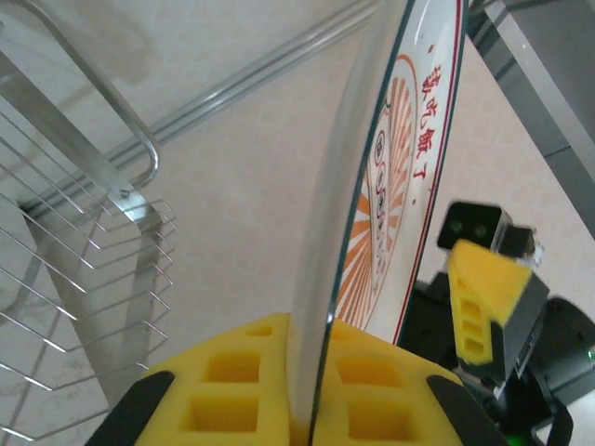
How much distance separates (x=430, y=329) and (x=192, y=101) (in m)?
0.632

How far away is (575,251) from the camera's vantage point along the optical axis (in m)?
0.642

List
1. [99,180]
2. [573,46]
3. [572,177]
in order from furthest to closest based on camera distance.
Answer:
[572,177] → [573,46] → [99,180]

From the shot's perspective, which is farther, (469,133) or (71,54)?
(469,133)

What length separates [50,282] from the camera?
698 mm

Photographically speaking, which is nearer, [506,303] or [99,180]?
[506,303]

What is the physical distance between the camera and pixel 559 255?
64.6 centimetres

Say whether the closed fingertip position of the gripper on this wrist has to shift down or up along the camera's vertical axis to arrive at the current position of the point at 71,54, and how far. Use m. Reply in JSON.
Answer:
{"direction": "up", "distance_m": 0.177}

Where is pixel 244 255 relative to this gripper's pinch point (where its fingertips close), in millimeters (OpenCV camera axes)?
(-104, 39, 629)

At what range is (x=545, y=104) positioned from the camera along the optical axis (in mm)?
2851

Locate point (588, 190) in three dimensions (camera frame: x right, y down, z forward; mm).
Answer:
(2438, -262, 3009)

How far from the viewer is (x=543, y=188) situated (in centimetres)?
65.3

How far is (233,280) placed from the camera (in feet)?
2.376

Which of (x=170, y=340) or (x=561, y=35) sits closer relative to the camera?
(x=170, y=340)

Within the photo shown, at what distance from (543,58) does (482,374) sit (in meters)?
3.296

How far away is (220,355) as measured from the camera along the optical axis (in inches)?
2.79

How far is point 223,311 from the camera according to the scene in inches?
28.49

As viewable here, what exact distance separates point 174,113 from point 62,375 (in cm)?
51.4

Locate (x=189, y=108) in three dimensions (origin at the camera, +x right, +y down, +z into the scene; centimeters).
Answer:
(-21.1, -22.3, 71.4)

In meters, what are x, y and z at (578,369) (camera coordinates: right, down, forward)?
(0.204, 0.107, 0.260)

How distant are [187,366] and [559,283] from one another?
0.764 metres

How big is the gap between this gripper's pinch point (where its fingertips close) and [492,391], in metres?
0.167

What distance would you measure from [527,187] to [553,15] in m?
2.902

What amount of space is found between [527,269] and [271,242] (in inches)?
22.36

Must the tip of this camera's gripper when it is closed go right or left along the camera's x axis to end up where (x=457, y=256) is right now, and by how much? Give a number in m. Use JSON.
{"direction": "right", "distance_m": 0.077}

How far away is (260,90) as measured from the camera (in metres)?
0.728

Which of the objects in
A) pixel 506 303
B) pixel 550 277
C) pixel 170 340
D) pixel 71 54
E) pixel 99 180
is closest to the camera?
pixel 506 303
